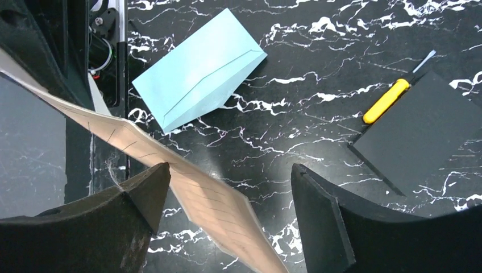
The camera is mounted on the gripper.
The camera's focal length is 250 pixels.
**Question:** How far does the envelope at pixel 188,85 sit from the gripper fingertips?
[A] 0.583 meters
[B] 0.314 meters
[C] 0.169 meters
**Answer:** B

